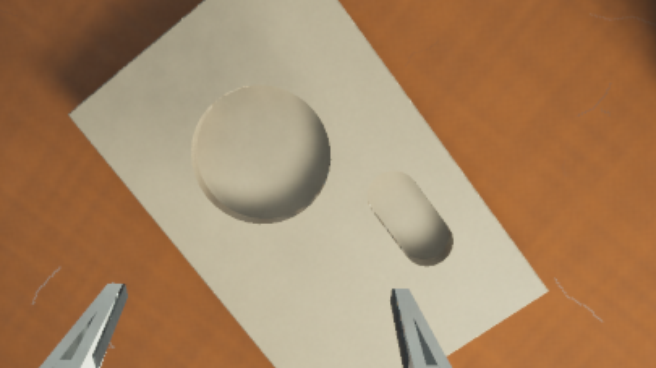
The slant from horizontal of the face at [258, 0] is 0 degrees.
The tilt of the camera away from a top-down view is 12 degrees.
